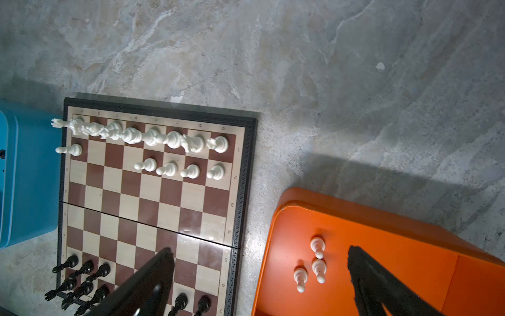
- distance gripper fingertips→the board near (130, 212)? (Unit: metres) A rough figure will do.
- Close to 0.23 metres.
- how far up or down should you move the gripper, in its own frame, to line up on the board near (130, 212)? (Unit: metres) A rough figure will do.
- Move 0.09 metres down.
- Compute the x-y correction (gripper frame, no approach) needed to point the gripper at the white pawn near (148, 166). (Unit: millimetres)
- Shift 137 millimetres left and 24 millimetres down.
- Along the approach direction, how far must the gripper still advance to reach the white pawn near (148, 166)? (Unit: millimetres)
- Looks like 133 millimetres.
